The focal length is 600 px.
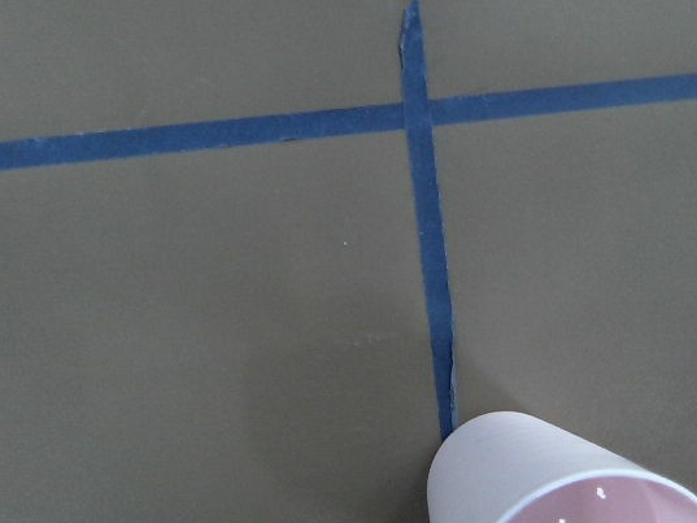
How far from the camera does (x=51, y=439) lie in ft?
0.736

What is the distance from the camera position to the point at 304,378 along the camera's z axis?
8.99 inches

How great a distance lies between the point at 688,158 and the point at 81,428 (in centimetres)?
25.2

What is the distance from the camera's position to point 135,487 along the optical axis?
0.227m

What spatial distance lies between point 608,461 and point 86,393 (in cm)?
17.8

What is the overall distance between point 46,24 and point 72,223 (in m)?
0.071

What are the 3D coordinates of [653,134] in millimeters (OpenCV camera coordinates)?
(119, -50, 230)

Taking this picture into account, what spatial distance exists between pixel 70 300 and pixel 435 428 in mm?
143

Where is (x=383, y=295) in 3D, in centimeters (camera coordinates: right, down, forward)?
(1.3, 1.3, 22.8)

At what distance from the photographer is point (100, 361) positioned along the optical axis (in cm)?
22.4

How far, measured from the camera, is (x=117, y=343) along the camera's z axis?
22.4 cm

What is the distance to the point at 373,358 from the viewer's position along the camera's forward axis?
0.229 meters

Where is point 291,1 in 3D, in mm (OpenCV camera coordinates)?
(-21, -95, 220)

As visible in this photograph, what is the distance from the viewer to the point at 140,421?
22.6cm

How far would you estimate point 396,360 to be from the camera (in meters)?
0.230

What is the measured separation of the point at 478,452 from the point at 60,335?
0.503 ft

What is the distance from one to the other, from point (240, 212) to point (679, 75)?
0.178 metres

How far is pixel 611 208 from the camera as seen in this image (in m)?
0.231
